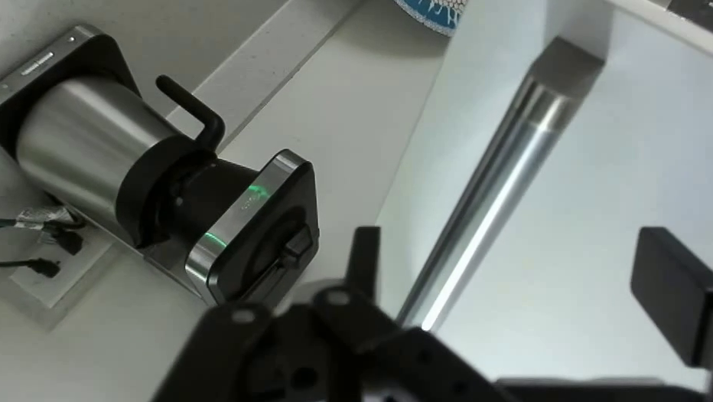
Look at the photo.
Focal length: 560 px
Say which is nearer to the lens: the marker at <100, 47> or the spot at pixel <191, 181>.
Not in frame
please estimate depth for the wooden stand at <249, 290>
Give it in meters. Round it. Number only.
No wooden stand in view
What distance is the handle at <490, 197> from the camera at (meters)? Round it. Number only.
0.16
